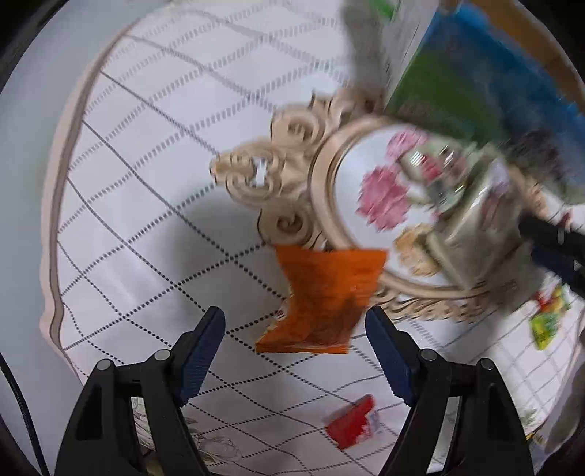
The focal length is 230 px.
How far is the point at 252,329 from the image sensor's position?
0.165 meters

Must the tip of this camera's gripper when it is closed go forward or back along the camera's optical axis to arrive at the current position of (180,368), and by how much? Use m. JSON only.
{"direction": "back", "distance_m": 0.070}

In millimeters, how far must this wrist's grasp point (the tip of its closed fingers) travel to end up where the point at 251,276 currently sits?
46

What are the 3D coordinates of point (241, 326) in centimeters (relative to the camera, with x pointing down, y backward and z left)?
(6.0, -16.5, 4.6)

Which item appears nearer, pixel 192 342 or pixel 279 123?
pixel 192 342

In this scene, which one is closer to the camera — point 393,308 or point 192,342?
point 192,342

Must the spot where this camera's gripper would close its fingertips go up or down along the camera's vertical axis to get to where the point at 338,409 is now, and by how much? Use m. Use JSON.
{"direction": "down", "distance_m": 0.125}

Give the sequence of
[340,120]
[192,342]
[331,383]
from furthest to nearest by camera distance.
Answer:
[331,383] > [340,120] > [192,342]

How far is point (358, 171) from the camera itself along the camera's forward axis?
145 mm

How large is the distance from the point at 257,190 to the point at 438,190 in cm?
13.4

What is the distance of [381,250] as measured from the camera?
15.2 cm

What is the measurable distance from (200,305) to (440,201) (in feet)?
0.661

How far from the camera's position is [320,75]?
13.1 centimetres

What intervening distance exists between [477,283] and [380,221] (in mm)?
111

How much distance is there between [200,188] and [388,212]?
135 millimetres

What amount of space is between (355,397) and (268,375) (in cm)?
8.8

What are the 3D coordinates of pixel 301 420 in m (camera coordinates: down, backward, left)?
(0.177, -0.184, -0.002)

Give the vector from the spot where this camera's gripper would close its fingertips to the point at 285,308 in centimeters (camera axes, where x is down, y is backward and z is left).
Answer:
(0.9, -3.0, 1.0)

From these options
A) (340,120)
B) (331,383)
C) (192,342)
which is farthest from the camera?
(331,383)

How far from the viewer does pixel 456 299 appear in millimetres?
154

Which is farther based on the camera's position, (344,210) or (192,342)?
(344,210)

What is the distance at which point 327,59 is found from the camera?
5.03 inches

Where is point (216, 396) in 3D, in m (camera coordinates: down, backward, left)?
(0.147, -0.178, 0.083)

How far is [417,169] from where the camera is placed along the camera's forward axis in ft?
0.463

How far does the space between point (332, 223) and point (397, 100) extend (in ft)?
0.314

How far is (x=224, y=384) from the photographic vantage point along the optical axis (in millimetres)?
176

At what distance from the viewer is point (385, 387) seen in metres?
0.175
